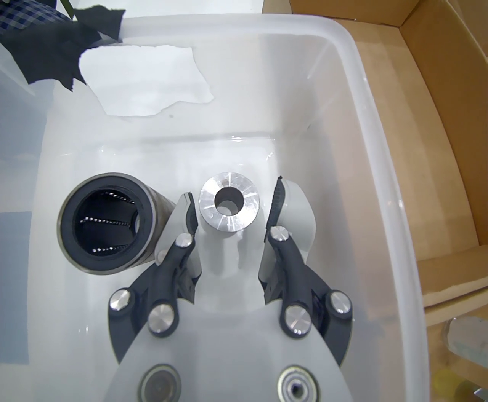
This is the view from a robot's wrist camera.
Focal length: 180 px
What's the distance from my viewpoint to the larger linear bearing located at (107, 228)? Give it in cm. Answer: 11.3
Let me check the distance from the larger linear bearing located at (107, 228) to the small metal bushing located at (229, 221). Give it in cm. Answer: 7.6
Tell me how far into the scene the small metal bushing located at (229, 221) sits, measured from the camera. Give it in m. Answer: 0.112
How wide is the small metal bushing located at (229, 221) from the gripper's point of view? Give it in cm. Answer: 3.8
